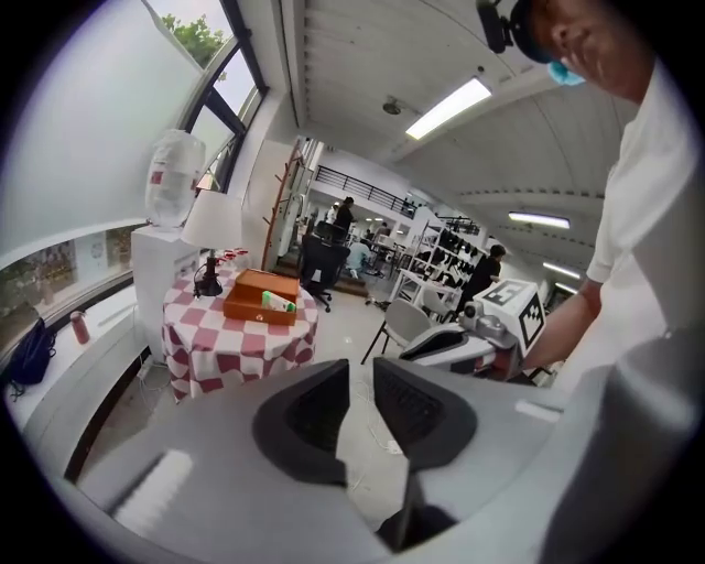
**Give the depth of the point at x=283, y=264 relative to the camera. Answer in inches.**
113.3 in

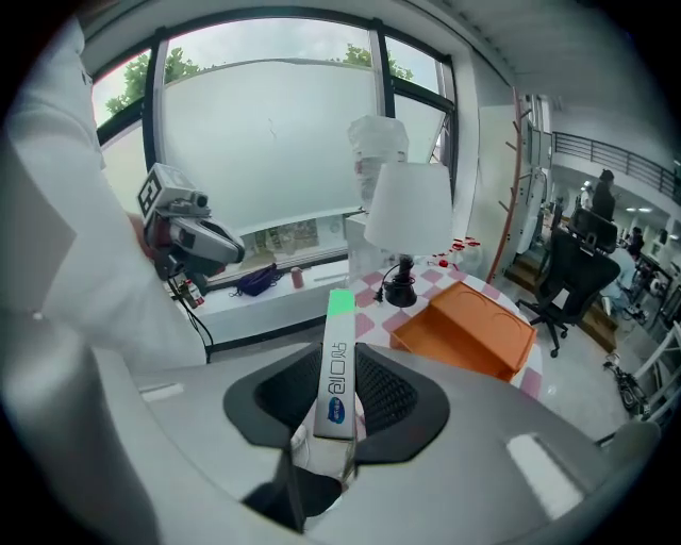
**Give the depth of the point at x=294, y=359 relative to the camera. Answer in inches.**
3.2 in

